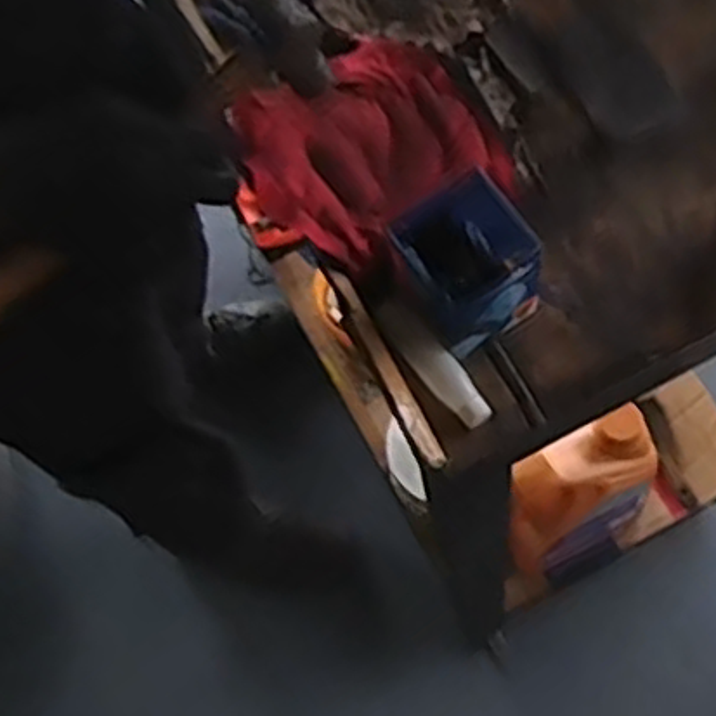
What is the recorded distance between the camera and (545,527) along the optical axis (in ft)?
3.816

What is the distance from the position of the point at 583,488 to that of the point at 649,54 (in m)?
0.536

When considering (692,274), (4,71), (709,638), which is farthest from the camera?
(709,638)

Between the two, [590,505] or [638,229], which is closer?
[638,229]

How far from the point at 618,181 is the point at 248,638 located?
89.0 centimetres

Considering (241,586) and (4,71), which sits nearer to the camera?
(4,71)

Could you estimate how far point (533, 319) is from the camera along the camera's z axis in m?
0.670

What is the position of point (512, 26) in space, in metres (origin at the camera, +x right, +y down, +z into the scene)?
(0.119, -0.249, 0.757)

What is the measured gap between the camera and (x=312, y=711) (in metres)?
1.316

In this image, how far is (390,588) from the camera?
1.351 m

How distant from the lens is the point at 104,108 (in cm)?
60.5

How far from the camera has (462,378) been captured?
0.636m

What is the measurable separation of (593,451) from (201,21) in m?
0.607

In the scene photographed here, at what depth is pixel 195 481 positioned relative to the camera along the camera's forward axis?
3.785 ft

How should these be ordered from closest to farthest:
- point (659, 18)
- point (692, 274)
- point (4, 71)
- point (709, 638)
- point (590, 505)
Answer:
point (4, 71), point (692, 274), point (659, 18), point (590, 505), point (709, 638)

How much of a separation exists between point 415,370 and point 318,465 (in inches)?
29.96

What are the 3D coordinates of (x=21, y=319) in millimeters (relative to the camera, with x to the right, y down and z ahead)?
(-275, -29, 867)

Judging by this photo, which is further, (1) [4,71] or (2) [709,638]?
(2) [709,638]

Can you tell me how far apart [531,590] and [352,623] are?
25.9 cm

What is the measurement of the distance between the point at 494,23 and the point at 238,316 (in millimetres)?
766

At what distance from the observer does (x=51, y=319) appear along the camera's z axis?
88.2cm

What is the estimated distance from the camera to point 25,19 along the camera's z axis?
590 mm

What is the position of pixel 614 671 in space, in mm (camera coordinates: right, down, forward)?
(343, 421, 1252)
